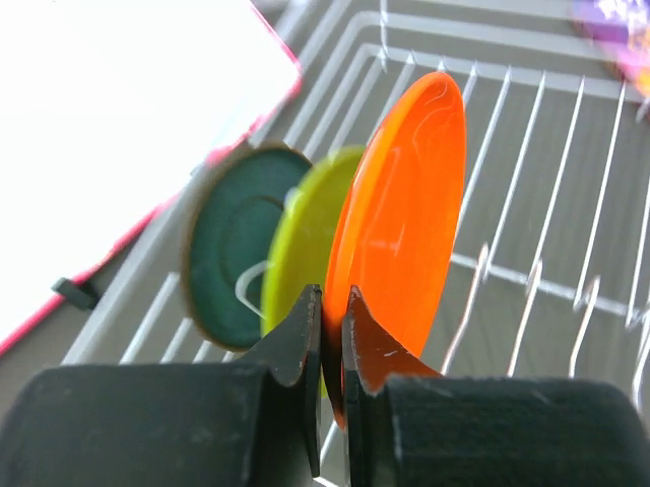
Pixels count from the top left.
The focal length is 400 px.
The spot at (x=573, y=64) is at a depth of 37 cm.
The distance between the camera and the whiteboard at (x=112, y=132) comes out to 34 cm.
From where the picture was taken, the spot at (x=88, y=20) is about 32 cm away.
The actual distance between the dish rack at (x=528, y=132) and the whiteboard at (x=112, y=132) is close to 36 cm.
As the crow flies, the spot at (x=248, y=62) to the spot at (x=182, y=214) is 16 cm.
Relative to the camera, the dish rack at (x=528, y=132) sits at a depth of 35 cm.
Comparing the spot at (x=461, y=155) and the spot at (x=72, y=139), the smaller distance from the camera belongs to the spot at (x=461, y=155).
